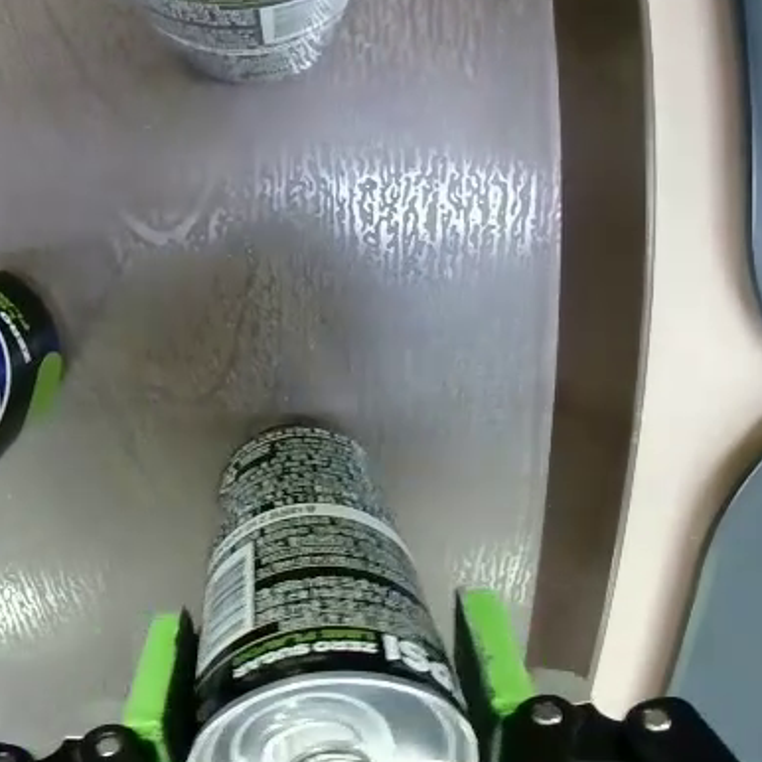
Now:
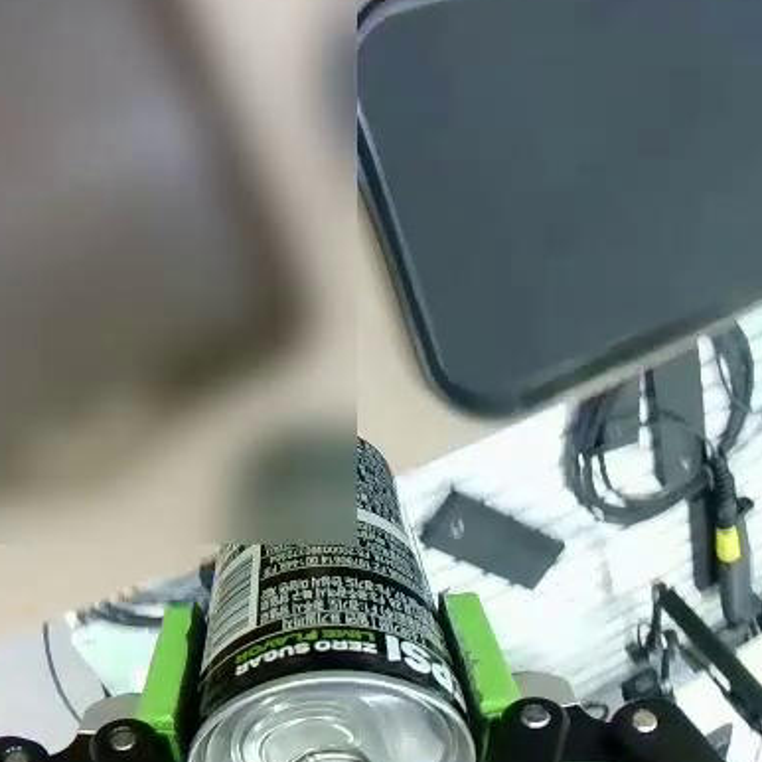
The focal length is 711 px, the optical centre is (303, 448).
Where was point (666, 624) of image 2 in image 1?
out of view
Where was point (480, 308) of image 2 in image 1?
hidden
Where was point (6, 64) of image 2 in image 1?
[312, 324]
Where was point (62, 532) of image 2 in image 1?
out of view
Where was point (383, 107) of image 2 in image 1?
[739, 551]
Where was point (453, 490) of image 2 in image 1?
out of view
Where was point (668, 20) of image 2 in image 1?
out of view
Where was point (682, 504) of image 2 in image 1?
out of view
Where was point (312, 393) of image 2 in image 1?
out of view
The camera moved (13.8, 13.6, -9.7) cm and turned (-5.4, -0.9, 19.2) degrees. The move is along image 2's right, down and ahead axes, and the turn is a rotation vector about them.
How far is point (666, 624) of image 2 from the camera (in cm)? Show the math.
Match in image 1: out of view, so can't triangulate
Estimated depth ≈ 73.2 cm
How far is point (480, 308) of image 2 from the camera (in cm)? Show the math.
Match in image 1: hidden, so can't triangulate
Estimated depth ≈ 40.5 cm
